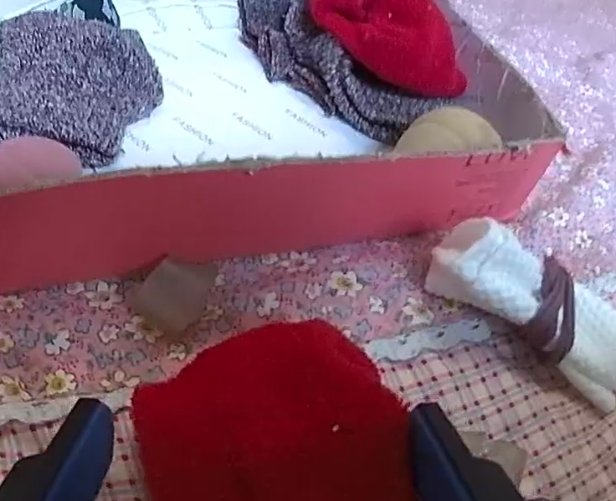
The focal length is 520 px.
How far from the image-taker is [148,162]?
190 millimetres

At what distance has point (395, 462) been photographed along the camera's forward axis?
0.102 metres

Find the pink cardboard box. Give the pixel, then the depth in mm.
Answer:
(193, 226), 149 mm

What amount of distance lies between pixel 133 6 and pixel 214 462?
9.17 inches

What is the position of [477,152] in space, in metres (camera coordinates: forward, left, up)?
(0.169, -0.059, 0.034)

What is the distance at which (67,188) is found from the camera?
11.9cm

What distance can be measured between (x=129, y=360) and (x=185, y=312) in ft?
0.075

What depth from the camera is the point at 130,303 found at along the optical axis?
6.09 inches

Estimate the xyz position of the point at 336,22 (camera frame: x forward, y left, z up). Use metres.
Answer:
(0.217, -0.015, 0.103)

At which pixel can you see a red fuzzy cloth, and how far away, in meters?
[284, 482], 0.099 meters

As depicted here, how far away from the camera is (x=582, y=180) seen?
9.93 inches

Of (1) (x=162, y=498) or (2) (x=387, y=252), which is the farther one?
(2) (x=387, y=252)

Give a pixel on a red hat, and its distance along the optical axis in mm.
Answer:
(382, 20), 217 mm

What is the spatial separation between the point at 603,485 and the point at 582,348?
0.169 feet

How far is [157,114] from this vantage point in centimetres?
20.9

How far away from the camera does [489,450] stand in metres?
0.144

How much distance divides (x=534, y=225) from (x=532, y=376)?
7.8 cm

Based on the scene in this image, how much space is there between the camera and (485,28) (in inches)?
14.29

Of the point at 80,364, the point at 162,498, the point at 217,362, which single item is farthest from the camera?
the point at 80,364

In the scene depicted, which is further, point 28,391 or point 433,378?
point 433,378
